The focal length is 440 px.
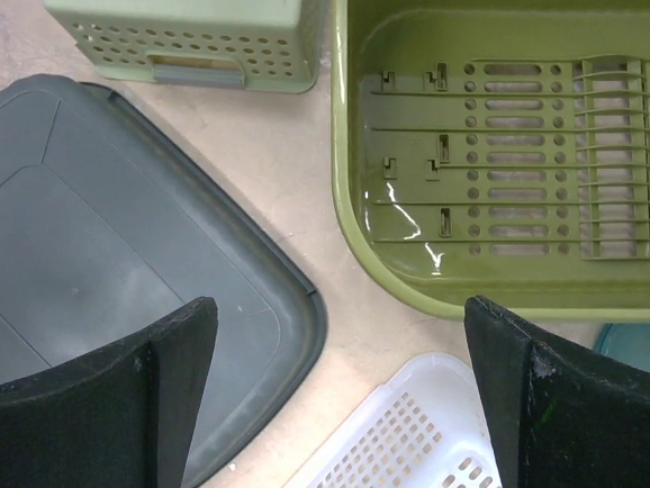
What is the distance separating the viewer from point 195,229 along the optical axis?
1.106 ft

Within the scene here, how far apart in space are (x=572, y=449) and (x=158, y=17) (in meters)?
0.366

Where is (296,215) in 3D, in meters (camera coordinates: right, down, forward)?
(-0.025, -0.025, 0.398)

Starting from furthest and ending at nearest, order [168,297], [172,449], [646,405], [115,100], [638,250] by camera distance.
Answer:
[115,100] > [638,250] > [168,297] > [172,449] > [646,405]

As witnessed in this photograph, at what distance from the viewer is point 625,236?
0.365m

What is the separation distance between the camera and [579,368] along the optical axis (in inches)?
3.21

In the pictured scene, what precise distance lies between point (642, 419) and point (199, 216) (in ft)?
1.047

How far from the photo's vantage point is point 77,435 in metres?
0.072

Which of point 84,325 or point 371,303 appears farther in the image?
point 371,303

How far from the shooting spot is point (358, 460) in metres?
0.343

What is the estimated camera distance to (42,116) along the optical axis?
13.73 inches

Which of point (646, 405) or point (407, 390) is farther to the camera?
point (407, 390)

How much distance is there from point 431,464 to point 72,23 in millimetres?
420

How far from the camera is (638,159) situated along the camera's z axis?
37.1 centimetres

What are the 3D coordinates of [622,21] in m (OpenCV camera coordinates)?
(0.265, -0.198, 0.384)

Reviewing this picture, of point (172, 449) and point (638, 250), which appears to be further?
point (638, 250)

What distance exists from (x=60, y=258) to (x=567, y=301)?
40.1 centimetres

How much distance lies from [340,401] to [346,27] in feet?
0.957

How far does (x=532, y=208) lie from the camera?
1.221 ft

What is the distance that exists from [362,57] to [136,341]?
34.8 cm

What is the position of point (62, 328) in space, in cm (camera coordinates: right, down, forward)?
(-19.7, 6.4, 33.5)

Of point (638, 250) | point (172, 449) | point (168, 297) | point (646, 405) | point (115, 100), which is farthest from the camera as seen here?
point (115, 100)

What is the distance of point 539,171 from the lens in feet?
1.231
